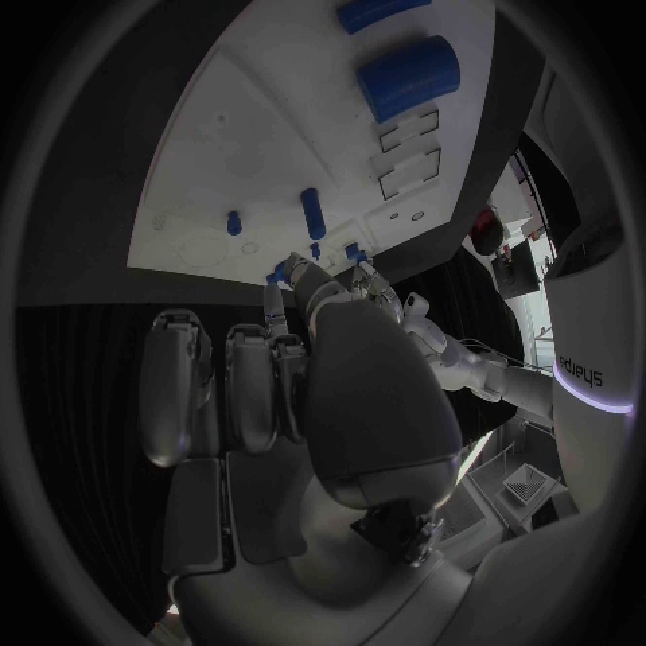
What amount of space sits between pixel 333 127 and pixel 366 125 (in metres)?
0.029

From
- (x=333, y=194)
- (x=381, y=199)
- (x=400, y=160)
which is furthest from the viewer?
(x=381, y=199)

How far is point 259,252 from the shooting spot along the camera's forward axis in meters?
0.243

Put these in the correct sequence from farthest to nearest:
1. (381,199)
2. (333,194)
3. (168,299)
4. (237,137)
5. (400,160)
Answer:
1. (168,299)
2. (381,199)
3. (333,194)
4. (400,160)
5. (237,137)

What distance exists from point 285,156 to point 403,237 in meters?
0.299

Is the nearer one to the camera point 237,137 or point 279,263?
point 237,137

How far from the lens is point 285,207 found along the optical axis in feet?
0.531

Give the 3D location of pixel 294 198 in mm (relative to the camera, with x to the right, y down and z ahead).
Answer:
(-22, -93, 154)

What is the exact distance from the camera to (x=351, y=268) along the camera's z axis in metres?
0.437

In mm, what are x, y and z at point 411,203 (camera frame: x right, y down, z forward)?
(135, -137, 220)

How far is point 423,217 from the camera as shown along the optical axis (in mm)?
266

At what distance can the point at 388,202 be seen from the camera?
0.212 m

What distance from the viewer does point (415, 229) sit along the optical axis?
1.004 feet

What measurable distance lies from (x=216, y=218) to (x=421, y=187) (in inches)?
9.57

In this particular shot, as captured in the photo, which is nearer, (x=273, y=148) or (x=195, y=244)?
(x=273, y=148)

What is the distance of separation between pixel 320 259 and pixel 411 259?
340 mm

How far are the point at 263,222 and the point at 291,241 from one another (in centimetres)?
7.9

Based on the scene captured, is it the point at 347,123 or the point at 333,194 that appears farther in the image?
the point at 333,194

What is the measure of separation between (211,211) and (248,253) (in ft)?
0.354

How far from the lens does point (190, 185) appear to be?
3.78 inches

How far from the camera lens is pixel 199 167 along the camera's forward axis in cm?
8.9

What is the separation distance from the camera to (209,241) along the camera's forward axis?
0.180 metres

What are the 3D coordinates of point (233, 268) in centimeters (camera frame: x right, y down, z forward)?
(-13.1, -6.7, 25.8)
